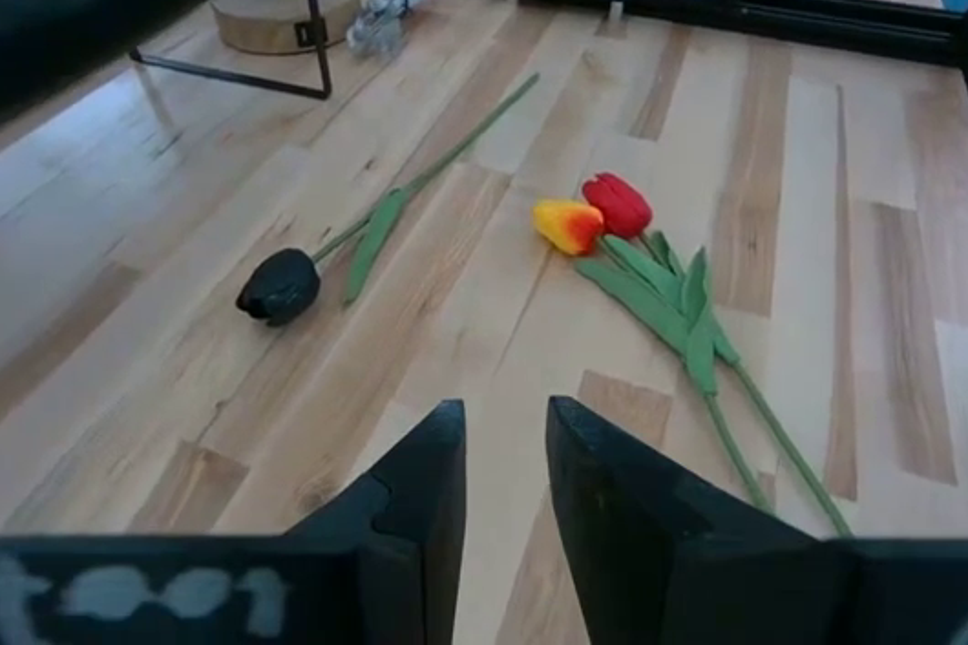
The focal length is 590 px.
Prompt: Is the red tulip @ (609,194)'s pixel column index in the image higher than the black tulip @ (280,291)'s?
Response: yes

Prompt: Which side of the black tulip @ (280,291) is the inner side, facing the red tulip @ (609,194), in the image, left or right?
Response: right

Prompt: Treating the image as a 2D array with row 0 at the bottom, is the red tulip @ (609,194) in a lower-numbered row than the black tulip @ (280,291)?
Response: no

Prompt: Which of the red tulip @ (609,194) or the black tulip @ (280,291) survives longer if the picture is cropped downward from its top?
Response: the black tulip

